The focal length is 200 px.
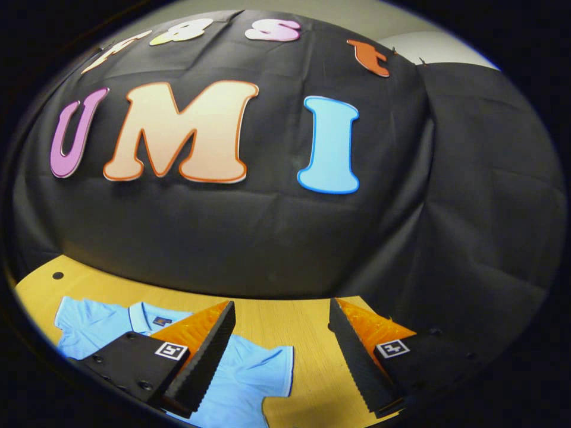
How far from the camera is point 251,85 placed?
0.362m

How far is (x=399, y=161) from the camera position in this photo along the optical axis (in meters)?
0.500

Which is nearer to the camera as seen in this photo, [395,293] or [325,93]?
[325,93]

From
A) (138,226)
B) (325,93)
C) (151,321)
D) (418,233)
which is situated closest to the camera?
(151,321)

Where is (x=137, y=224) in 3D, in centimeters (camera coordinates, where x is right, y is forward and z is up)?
(-36.4, 36.1, -2.8)

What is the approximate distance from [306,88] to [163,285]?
0.728 m

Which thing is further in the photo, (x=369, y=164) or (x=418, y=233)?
(x=418, y=233)

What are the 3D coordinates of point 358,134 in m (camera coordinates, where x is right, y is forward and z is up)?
(0.199, 0.449, 0.249)

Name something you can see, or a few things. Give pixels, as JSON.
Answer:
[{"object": "shirt", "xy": [242, 374]}]

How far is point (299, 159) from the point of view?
42.4 centimetres

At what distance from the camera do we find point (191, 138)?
351 millimetres

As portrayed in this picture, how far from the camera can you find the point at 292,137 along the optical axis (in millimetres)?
413

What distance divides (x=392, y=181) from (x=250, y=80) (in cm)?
51.3

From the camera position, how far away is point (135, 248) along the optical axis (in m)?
0.373

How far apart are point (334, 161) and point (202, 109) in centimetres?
35.1

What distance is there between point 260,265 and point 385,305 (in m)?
0.602

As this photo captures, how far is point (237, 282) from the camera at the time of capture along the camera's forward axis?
1.506 ft

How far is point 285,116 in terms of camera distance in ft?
1.318
